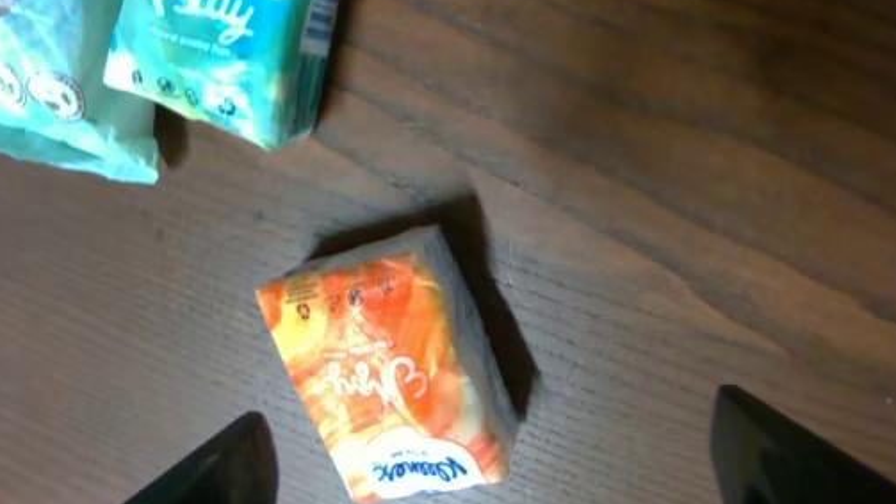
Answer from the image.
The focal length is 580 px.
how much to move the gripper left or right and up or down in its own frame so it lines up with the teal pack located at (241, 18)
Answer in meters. Left: 0.057 meters, up: 0.062 meters.
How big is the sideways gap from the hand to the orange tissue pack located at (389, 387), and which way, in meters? Left: 0.023 meters.
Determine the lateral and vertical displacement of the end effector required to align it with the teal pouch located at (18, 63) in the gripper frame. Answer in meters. Left: 0.119 meters, up: 0.051 meters.
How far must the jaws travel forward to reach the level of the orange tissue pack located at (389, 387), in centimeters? 5.0 centimeters.
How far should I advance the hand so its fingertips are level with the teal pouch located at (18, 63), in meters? 0.081 meters.
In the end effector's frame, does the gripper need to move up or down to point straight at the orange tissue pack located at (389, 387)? Down.
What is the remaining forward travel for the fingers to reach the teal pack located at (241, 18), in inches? 3.0 inches.
